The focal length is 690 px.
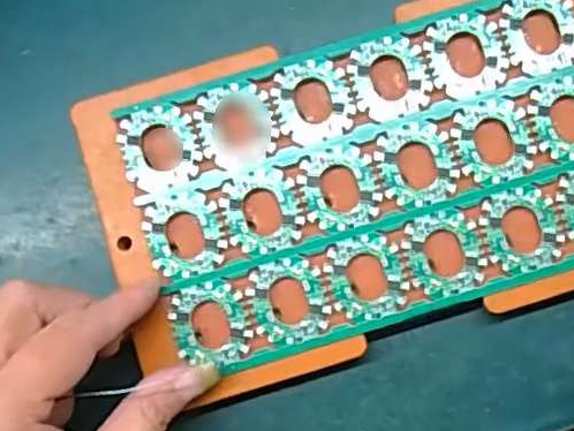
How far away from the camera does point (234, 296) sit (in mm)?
291

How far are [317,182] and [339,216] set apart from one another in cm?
1.7

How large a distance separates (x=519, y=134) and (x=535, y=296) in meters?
0.069

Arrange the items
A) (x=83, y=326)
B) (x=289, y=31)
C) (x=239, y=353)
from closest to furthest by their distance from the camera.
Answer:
(x=83, y=326), (x=239, y=353), (x=289, y=31)

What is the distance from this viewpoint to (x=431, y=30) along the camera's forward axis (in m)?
0.292

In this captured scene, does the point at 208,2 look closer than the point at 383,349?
No

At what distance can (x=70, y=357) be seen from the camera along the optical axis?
0.817 feet

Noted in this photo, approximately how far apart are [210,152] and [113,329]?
0.274 feet

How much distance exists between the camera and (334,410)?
0.299 metres

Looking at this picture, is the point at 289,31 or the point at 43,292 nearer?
the point at 43,292

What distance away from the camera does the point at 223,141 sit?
0.299 m

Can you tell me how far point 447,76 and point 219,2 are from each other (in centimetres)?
11.2

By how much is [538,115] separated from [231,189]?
5.25 inches

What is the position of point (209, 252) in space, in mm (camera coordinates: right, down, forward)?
(-31, 16, 294)

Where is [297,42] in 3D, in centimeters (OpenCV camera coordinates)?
(0.6, -7.9, 32.1)

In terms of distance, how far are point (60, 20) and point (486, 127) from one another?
0.661ft

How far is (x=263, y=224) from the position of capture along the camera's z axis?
294 mm

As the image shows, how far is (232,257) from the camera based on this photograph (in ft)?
0.962

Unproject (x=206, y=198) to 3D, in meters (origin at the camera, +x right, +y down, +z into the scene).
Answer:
(-0.032, -0.007, 0.297)

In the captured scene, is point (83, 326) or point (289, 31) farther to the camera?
point (289, 31)

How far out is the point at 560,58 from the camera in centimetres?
28.3

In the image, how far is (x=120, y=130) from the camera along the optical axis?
30.7 centimetres

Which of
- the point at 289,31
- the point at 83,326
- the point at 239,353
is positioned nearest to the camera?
the point at 83,326
